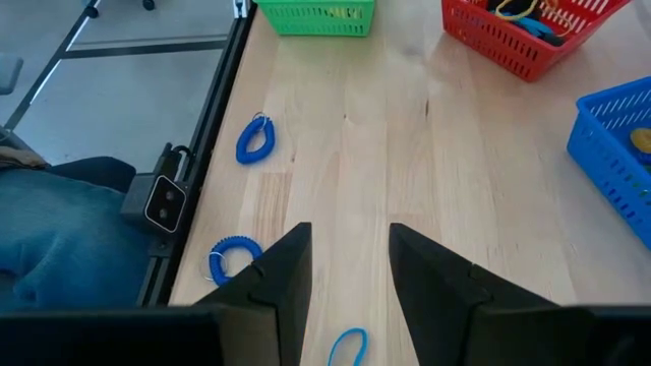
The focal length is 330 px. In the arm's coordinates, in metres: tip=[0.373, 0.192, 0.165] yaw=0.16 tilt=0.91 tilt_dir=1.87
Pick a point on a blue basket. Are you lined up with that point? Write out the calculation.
Blue basket: pixel (613, 110)
Where the gripper would land, going straight down: (374, 318)
Error right in the picture ≈ 0.216 m
Error up in the picture ≈ 0.158 m
Picture right, in the arm's axes = (cos(yaw), sin(yaw)) = (cos(0.16), sin(0.16)) = (0.987, 0.159)
Picture up, in the arm's axes = (-sin(yaw), cos(yaw)) = (-0.159, 0.987)
Move = error right × picture right + error up × picture up = 0.216 × (0.987, 0.159) + 0.158 × (-0.159, 0.987) = (0.188, 0.190) m
New position = tip + move = (0.373, 0.192) + (0.188, 0.190) = (0.561, 0.382) m
Length of the move = √(0.188² + 0.190²) = 0.267 m
Lined up (within 0.02 m)? 0.267 ≥ 0.02, so no
